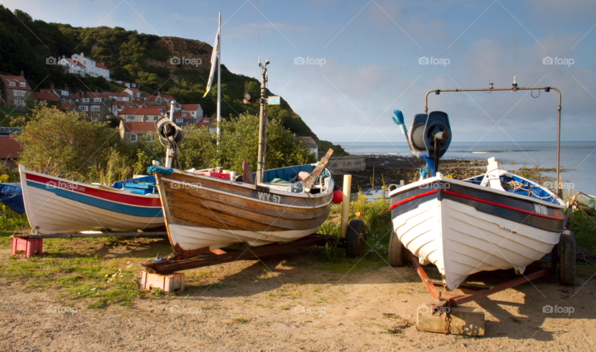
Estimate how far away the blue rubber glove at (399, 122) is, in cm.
505.5
